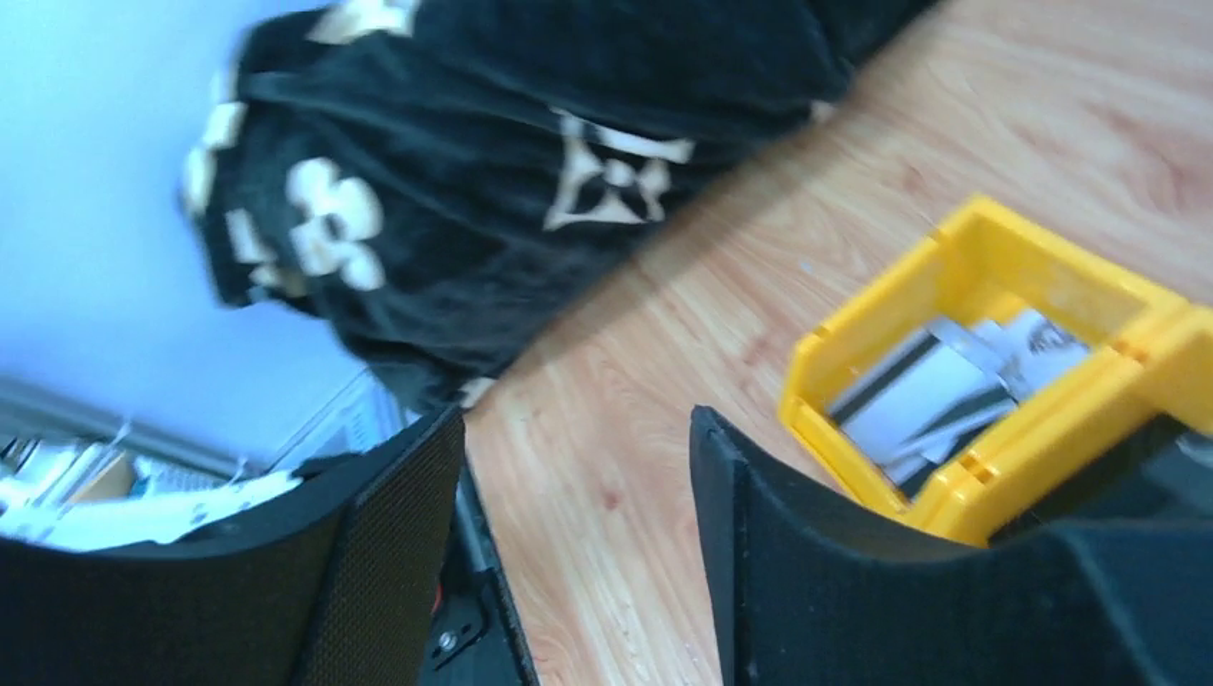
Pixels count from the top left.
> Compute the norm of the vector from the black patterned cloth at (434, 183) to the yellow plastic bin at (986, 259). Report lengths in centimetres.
38.7 centimeters
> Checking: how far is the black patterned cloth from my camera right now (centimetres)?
46.8 centimeters
